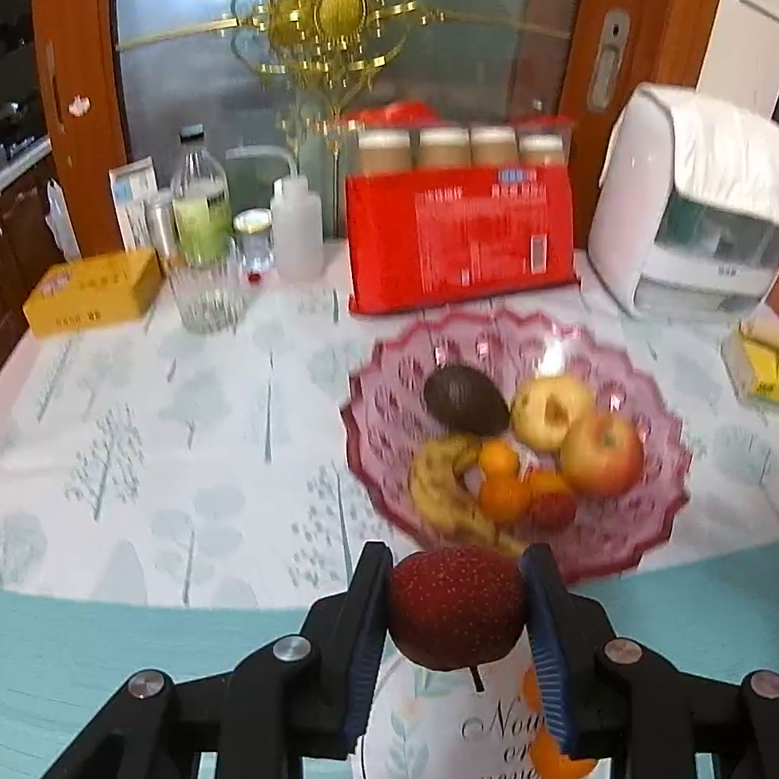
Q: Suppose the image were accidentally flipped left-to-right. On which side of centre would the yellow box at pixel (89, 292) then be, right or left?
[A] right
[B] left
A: [A] right
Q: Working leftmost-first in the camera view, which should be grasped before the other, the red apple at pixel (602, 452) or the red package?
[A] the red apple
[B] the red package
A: [B] the red package
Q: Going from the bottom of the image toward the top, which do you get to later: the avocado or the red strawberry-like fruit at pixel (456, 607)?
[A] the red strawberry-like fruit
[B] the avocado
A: [B] the avocado
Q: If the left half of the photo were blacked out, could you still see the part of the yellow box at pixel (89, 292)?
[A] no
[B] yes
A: [A] no
